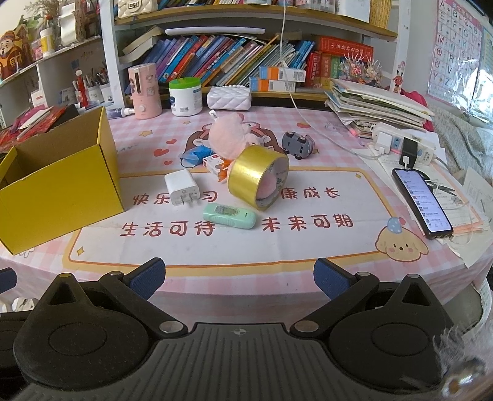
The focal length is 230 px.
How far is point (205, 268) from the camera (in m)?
0.258
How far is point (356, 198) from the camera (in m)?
0.349
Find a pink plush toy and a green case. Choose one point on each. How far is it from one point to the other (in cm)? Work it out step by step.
Pink plush toy: pixel (228, 135), depth ≈ 38.1 cm
Green case: pixel (230, 215), depth ≈ 29.4 cm
Gap in the image plane ≈ 13.1 cm
Depth gap = 38.1 − 29.4 = 8.7 cm
Distance = √(gap in the image plane² + depth gap²) = √(13.1² + 8.7²) = 15.7 cm
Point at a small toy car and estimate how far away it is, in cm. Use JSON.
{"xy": [297, 144], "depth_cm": 41.9}
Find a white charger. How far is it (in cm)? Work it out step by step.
Location: (182, 187)
Edge pixels: (168, 191), (196, 183)
Size in pixels = √((196 − 168)² + (191 − 183)²) = 29 px
True size ≈ 4.2 cm
Depth = focal length × true size ÷ size in pixels = 230 × 4.2 ÷ 29 = 33.3 cm
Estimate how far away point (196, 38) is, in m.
0.593
